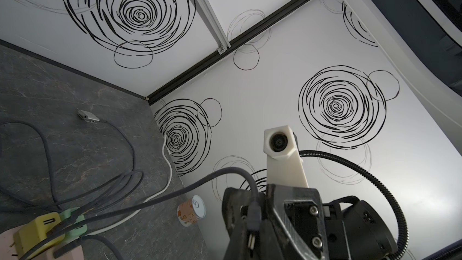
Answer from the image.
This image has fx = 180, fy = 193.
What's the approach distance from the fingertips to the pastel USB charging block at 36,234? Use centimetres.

9.1 centimetres

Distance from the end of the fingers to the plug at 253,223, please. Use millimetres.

4 millimetres

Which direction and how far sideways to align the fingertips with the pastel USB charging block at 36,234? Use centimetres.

28.8 centimetres to the left

